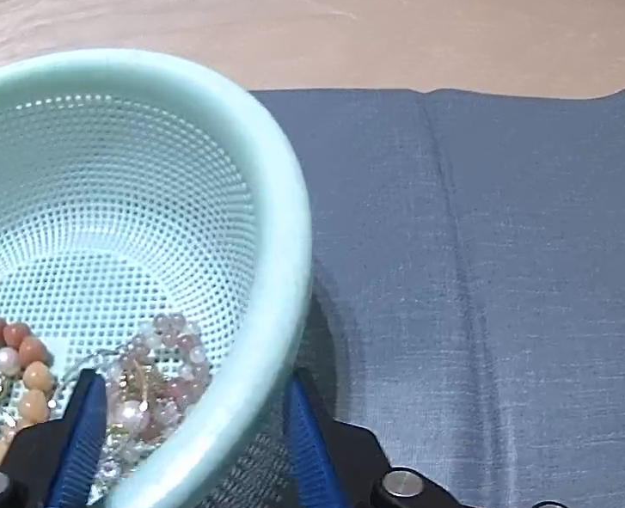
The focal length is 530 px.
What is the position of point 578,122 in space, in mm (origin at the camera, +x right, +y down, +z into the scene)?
(154, -71, 266)

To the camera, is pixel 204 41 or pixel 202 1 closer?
pixel 204 41

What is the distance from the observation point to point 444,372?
0.175 meters

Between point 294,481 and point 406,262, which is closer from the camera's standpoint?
point 294,481

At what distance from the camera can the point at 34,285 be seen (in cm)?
21.3

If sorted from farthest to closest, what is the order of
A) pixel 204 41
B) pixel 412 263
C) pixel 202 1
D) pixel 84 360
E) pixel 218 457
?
pixel 202 1
pixel 204 41
pixel 412 263
pixel 84 360
pixel 218 457

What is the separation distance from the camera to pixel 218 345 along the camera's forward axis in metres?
0.182

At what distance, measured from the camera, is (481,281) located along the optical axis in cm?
20.0

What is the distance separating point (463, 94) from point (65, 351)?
25.2 centimetres

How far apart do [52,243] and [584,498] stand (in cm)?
24.0

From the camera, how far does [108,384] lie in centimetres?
17.6

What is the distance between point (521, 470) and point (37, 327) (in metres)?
0.192

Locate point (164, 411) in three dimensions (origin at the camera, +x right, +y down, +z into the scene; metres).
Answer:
(-0.048, 0.053, 0.166)

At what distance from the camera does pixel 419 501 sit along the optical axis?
7.5cm

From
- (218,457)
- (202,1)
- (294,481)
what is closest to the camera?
(218,457)

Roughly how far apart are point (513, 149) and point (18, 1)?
69.8 cm

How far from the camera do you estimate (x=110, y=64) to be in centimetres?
18.7

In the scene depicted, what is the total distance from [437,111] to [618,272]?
13.5cm

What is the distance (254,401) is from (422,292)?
112 mm

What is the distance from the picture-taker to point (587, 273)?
19.6cm

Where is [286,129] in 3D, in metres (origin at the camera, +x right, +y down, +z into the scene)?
(-0.013, -0.067, 0.279)

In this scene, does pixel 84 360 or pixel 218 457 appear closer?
pixel 218 457

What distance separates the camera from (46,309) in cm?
20.3
